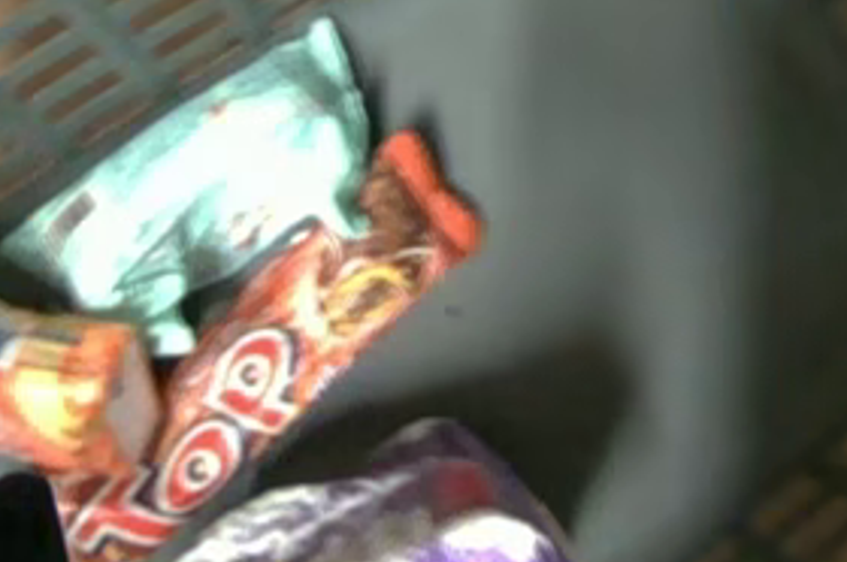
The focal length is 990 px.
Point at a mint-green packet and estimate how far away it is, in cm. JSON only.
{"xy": [201, 185], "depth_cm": 30.7}
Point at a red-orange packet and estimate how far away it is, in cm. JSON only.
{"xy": [270, 373], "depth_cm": 33.4}
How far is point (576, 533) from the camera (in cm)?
34.3
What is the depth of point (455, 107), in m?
0.357
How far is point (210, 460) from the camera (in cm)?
32.8
